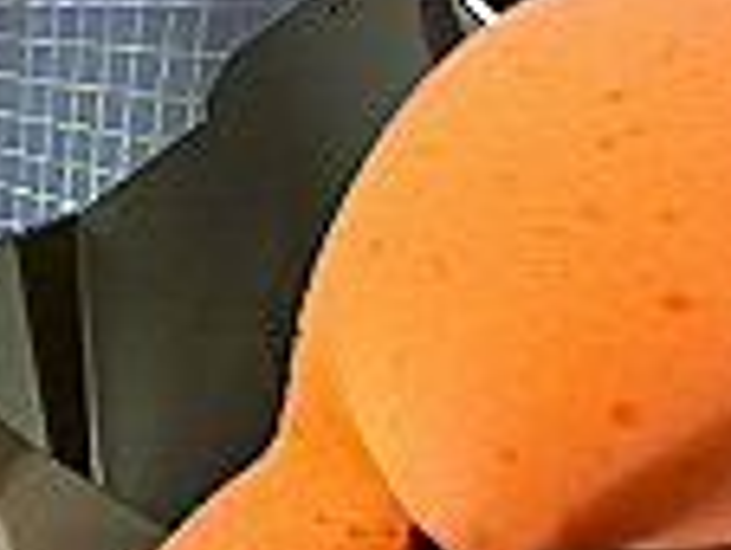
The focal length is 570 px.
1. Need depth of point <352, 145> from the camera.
Approx. 24.6 cm
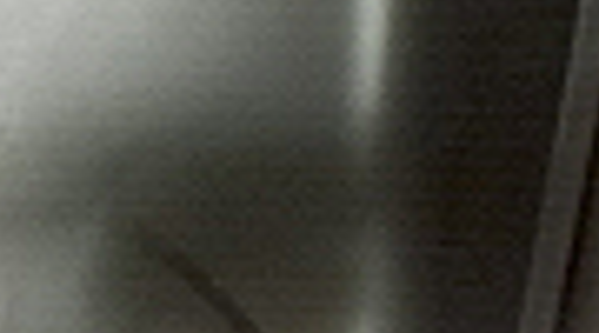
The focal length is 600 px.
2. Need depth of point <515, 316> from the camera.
Approx. 15.3 cm
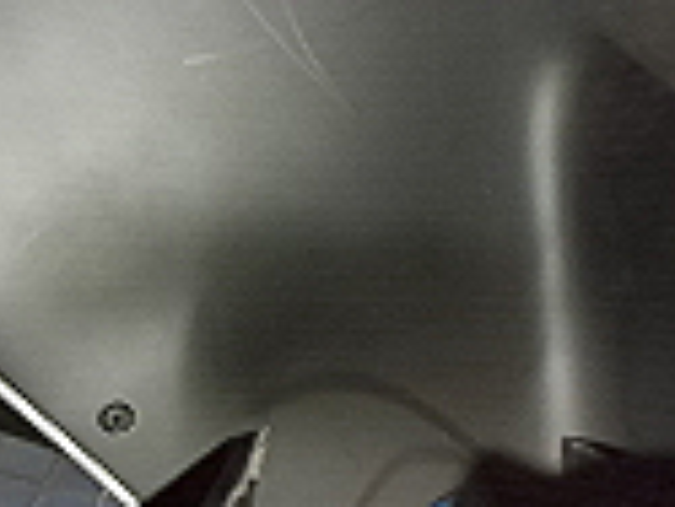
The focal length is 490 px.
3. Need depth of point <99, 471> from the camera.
Approx. 13.9 cm
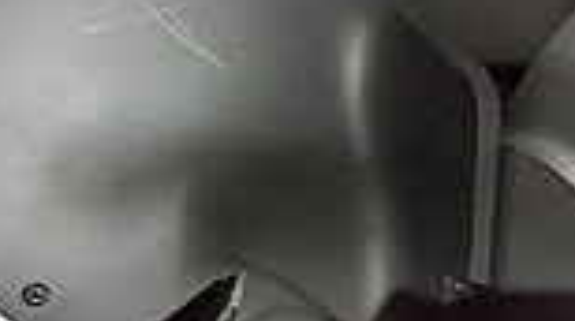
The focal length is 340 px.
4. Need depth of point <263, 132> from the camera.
Approx. 15.1 cm
